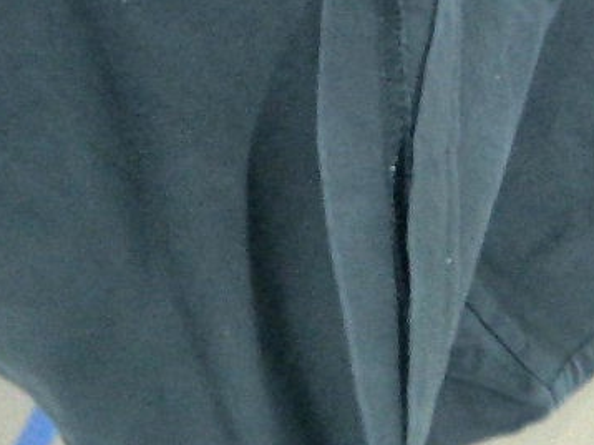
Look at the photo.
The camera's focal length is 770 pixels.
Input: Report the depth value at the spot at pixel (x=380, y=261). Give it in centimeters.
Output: 20.0 cm
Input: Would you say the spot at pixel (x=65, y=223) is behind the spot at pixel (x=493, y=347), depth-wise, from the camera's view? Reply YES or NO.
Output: NO
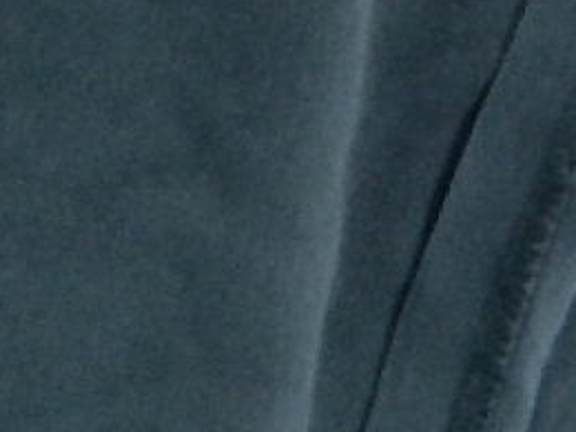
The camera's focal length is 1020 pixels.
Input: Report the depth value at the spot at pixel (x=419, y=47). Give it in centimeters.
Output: 18.1 cm
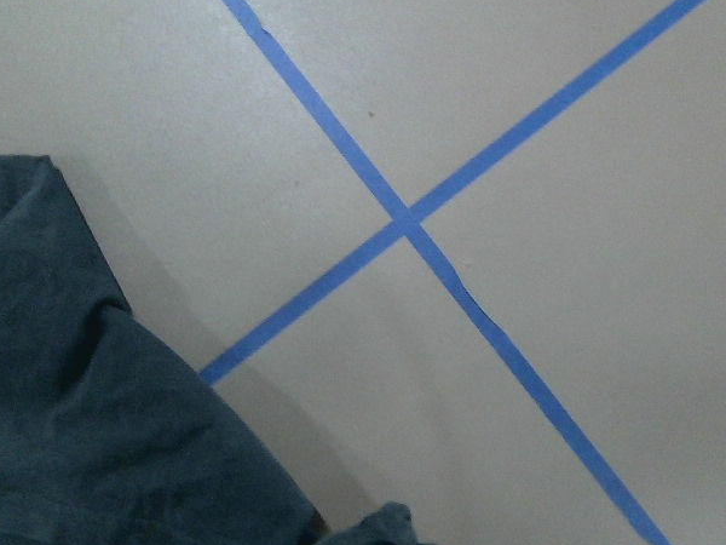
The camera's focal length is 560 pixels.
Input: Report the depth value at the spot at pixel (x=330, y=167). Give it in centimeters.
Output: 29.9 cm
